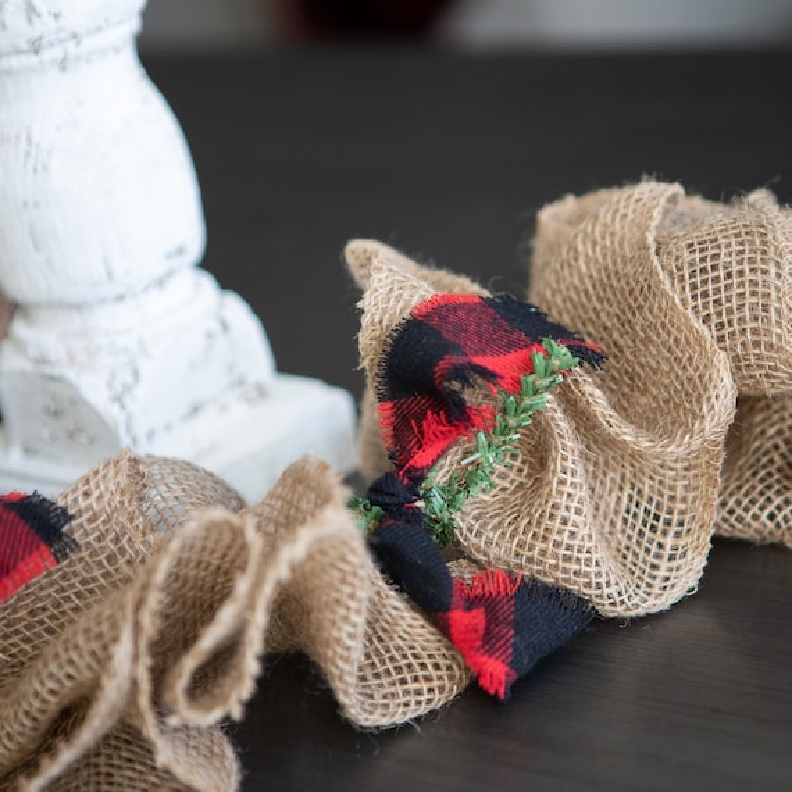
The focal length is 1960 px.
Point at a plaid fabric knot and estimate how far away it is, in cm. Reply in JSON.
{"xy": [423, 436], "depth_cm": 51.9}
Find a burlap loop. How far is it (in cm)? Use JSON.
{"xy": [627, 416], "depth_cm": 54.7}
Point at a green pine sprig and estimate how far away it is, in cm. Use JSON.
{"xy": [482, 450], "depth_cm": 52.0}
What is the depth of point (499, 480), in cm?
53.1
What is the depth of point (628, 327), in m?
0.55
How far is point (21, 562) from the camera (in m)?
0.49
